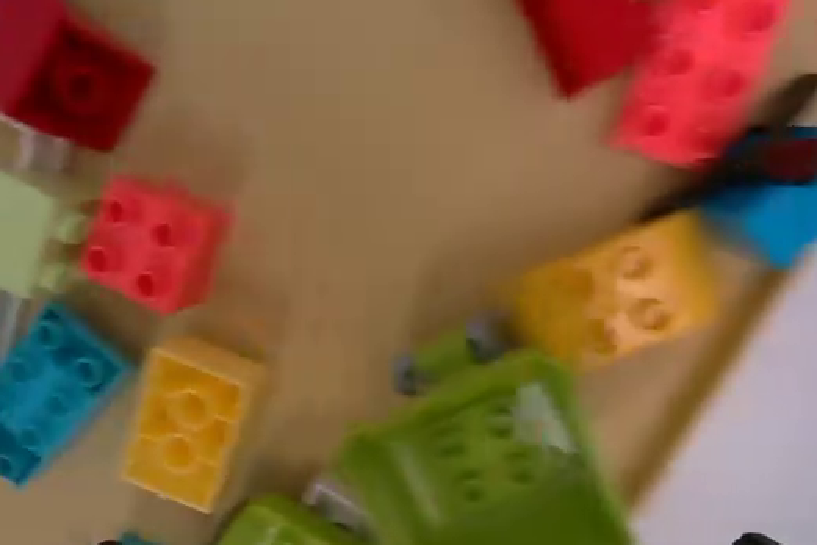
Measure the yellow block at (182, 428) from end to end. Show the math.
True size ~ 5.2 cm
Opposite edges: (159, 493), (213, 346)
Size in the image = sqrt((213 - 159)**2 + (493 - 346)**2) = 157 px
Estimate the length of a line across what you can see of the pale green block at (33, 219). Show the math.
True size ~ 3.6 cm
Opposite edges: (15, 293), (44, 176)
Size in the image = sqrt((44 - 15)**2 + (293 - 176)**2) = 121 px
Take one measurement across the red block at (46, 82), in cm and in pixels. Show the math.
True size ~ 3.3 cm
Opposite edges: (23, 120), (86, 19)
Size in the image = sqrt((86 - 23)**2 + (120 - 19)**2) = 119 px
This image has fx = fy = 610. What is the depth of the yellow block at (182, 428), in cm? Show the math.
Distance = focal length * true size / size in the image = 610 * 5.2 / 157 = 20.2 cm
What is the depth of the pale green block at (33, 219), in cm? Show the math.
Distance = focal length * true size / size in the image = 610 * 3.6 / 121 = 18.1 cm
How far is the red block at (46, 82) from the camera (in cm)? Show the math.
Distance = focal length * true size / size in the image = 610 * 3.3 / 119 = 16.9 cm
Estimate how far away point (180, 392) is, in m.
0.192
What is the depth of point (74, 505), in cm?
23.4
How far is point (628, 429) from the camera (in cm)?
20.2
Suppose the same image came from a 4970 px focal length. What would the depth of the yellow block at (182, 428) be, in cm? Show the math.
Distance = focal length * true size / size in the image = 4970 * 5.2 / 157 = 164.6 cm
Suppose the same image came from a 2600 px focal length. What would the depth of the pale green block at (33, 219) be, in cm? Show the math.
Distance = focal length * true size / size in the image = 2600 * 3.6 / 121 = 77.4 cm
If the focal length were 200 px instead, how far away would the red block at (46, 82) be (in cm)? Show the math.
Distance = focal length * true size / size in the image = 200 * 3.3 / 119 = 5.5 cm
